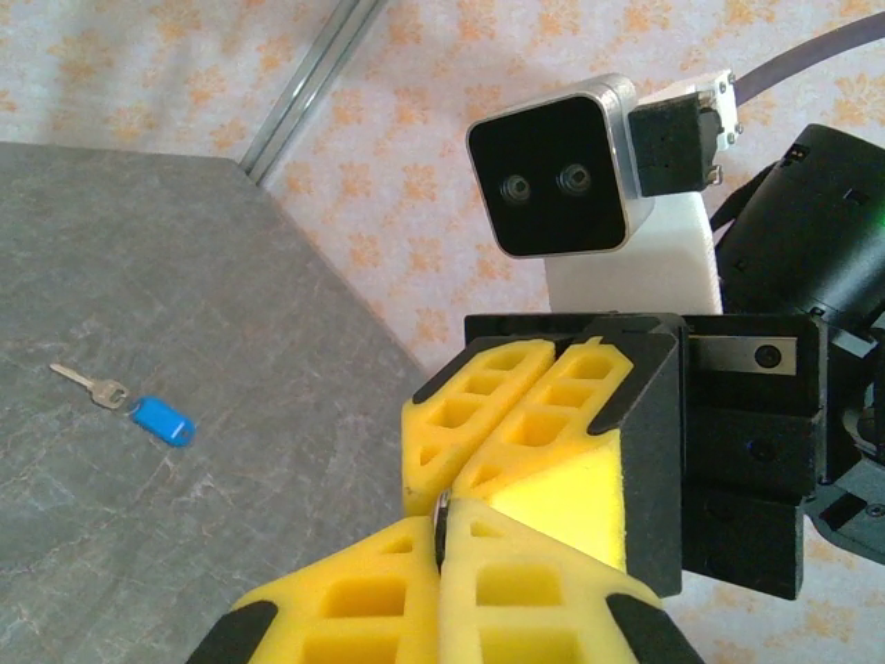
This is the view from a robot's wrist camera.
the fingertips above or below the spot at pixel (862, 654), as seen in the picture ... Above.
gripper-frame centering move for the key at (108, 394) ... Left by 24.4 centimeters; down by 14.0 centimeters.
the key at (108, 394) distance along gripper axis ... 26.2 centimeters.
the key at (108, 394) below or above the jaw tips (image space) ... Above.
